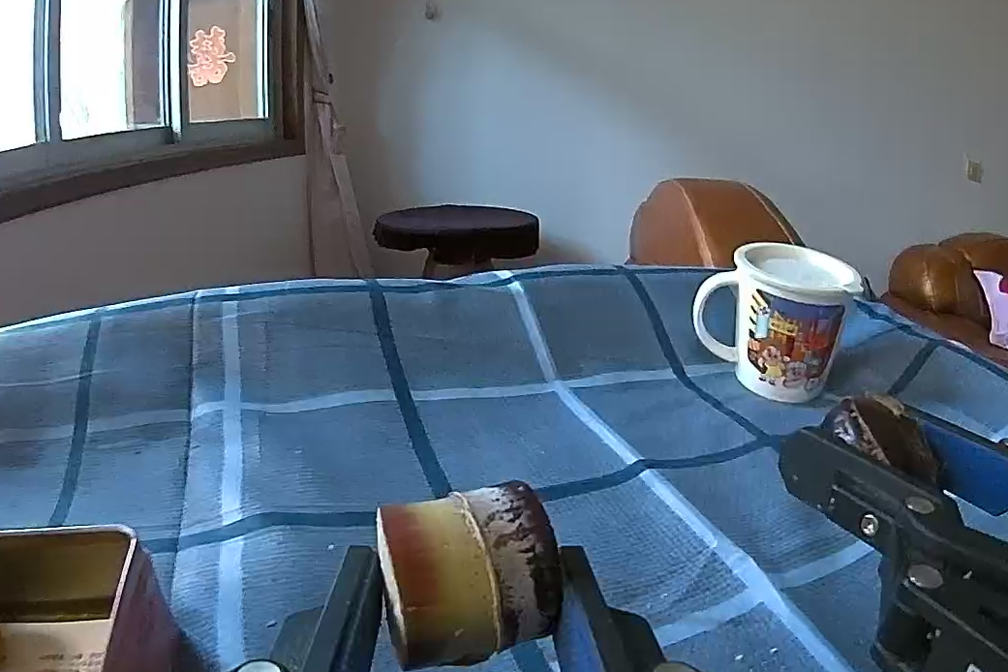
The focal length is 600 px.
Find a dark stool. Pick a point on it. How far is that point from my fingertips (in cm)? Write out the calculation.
Where the fingertips would meet: at (457, 564), depth ≈ 13.1 cm
Dark stool: at (461, 237), depth ≈ 203.7 cm
Forward = object depth - fingertip depth = 203.7 - 13.1 = 190.6 cm
Right of the fingertips ≈ 0.9 cm
Down from the fingertips ≈ -63.7 cm
Total distance = √(forward² + right² + down²) = √(190.6² + 0.9² + (-63.7)²) = 201.0 cm
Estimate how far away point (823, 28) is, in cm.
175.7
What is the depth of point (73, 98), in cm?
116.0
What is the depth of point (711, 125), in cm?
210.0
